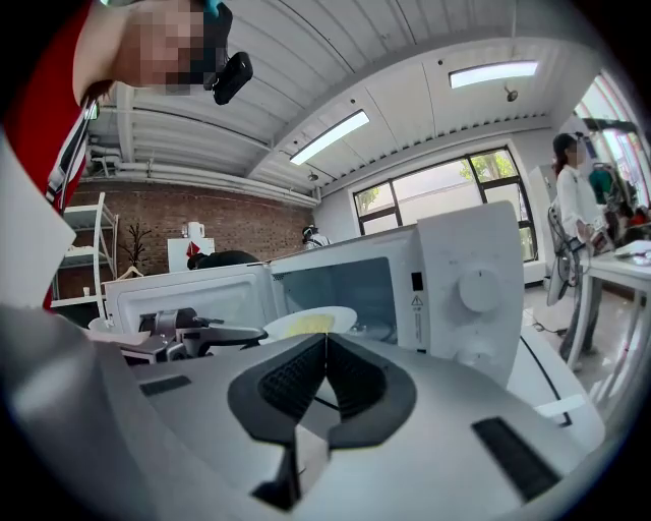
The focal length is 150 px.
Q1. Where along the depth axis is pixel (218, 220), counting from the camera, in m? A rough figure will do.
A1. Depth: 2.03 m.

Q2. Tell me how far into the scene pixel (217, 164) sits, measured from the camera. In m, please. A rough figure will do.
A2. 1.85 m.

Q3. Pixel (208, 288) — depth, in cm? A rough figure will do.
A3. The depth is 24 cm.

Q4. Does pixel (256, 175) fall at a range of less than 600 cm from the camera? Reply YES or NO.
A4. YES

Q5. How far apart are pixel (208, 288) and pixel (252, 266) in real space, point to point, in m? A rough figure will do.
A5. About 0.10 m, straight-line.

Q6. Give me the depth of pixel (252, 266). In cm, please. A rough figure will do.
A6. About 31 cm.

